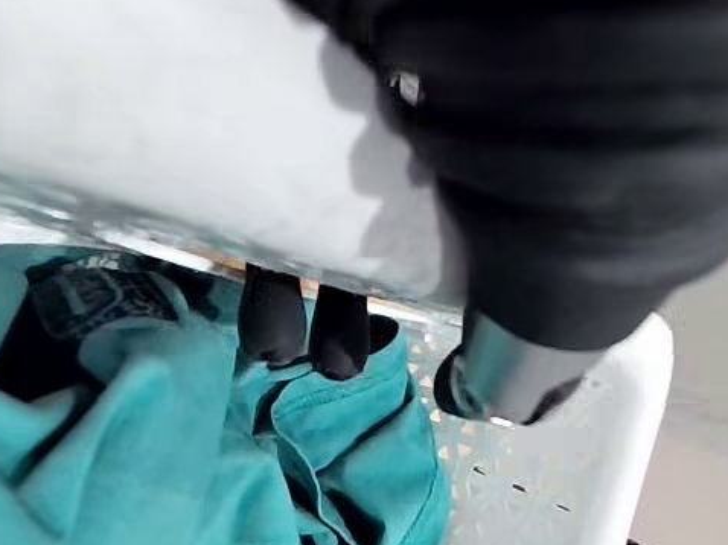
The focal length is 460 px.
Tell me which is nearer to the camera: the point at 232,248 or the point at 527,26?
the point at 527,26

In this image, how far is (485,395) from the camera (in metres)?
0.088

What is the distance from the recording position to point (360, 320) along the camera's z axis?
123mm

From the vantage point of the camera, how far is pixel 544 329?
0.221 ft

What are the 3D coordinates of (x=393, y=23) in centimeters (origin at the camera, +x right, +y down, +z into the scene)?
(0.3, -2.5, 4.9)

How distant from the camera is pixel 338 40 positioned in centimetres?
5.3

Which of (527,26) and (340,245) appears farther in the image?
(340,245)

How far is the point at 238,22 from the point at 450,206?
3.5 cm

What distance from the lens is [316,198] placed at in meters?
0.061

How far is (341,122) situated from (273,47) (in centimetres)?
1.1

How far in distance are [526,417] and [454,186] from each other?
0.171 feet

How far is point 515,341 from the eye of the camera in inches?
2.85

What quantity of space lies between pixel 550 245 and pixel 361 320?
7.2 centimetres

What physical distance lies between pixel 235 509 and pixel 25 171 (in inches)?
4.58

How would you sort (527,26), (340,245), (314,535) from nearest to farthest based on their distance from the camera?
(527,26) → (340,245) → (314,535)

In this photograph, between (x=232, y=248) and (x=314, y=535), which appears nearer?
(x=232, y=248)

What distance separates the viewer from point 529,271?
0.062 meters

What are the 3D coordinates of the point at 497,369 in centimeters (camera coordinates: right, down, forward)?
(2.2, 1.7, 8.0)

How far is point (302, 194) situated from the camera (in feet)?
0.197

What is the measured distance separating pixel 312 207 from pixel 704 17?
0.042m

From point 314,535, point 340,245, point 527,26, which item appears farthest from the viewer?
point 314,535

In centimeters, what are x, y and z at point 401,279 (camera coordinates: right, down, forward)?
(0.6, 0.1, 7.6)

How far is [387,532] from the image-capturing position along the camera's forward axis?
18.8cm
